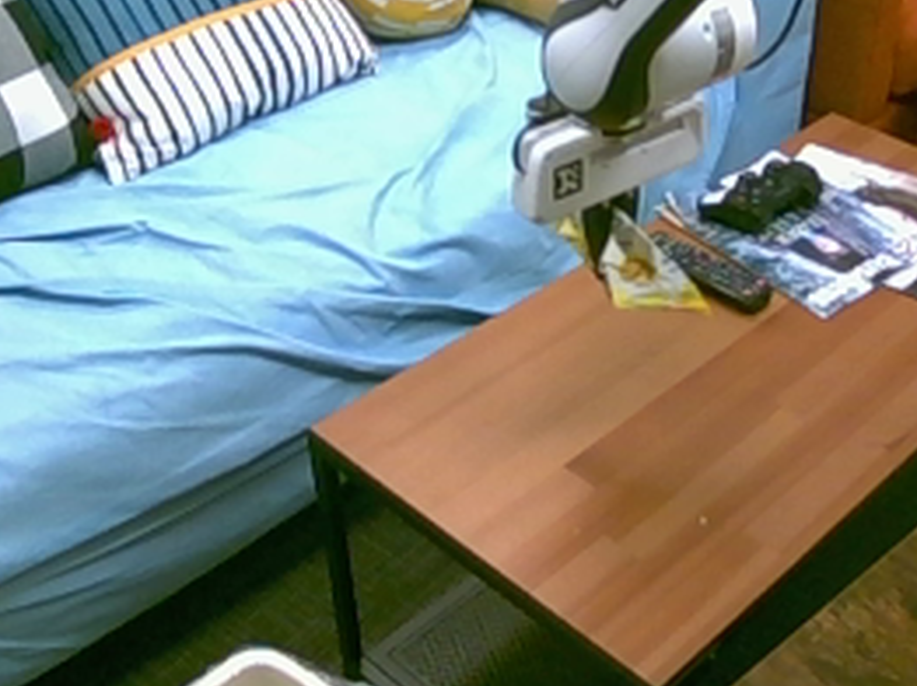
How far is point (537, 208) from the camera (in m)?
1.171
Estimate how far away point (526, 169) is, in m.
1.162
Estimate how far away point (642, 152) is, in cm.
122.6
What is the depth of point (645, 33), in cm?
97.0
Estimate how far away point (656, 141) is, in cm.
123.3
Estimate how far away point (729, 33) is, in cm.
106.1
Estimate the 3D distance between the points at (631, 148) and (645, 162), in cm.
2.3
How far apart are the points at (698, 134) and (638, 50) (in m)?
0.290
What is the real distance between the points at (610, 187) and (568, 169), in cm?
5.4
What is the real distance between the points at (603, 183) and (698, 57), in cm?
20.0
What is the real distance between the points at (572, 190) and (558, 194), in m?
0.015
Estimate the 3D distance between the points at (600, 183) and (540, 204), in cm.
6.6
